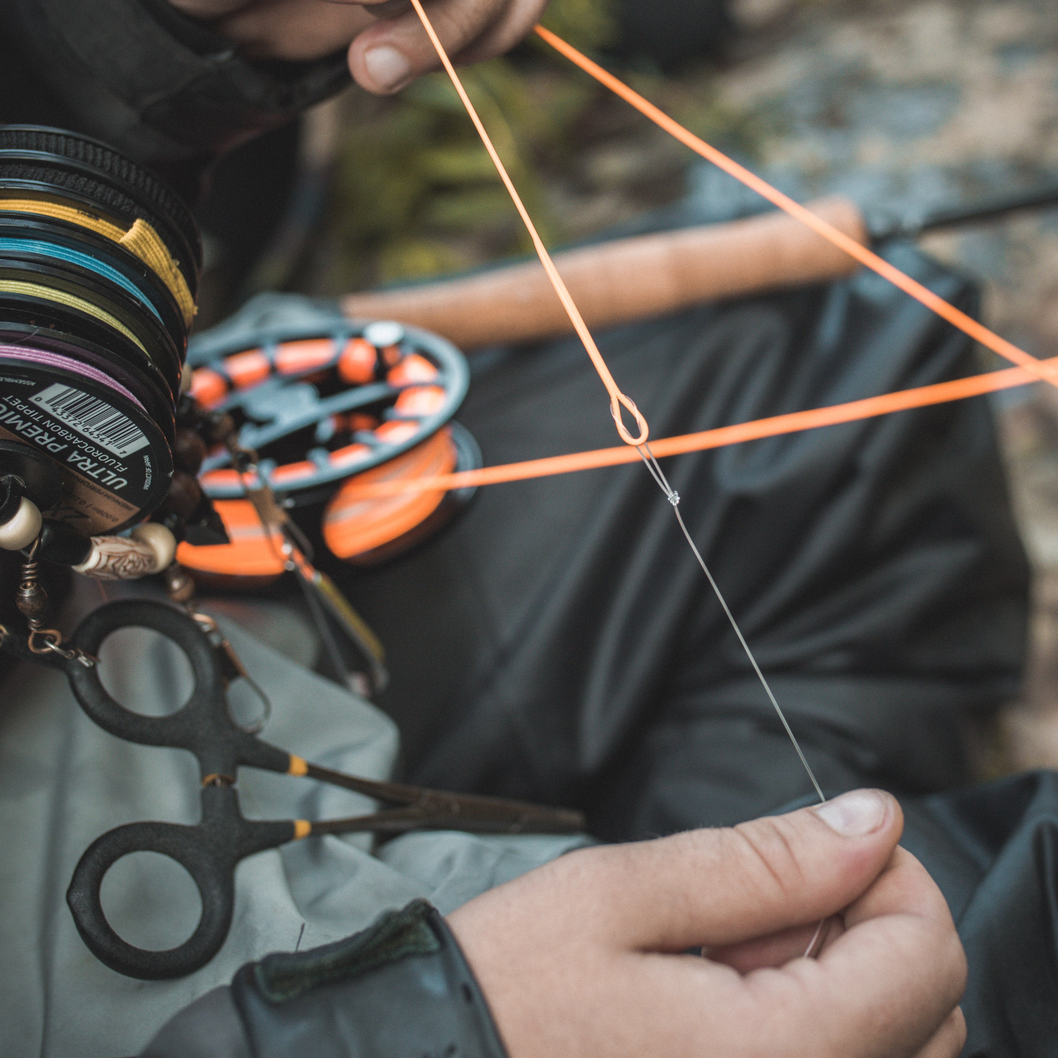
the black forceps near (219, 794) width: 0.07 meters
the black forceps near (219, 794) vs the fly reel near (330, 442) nearer: the black forceps
the fly reel near (330, 442) grip opening: 0.09 meters
the cork rod grip near (621, 280) tip-to-tip length: 0.17 meters
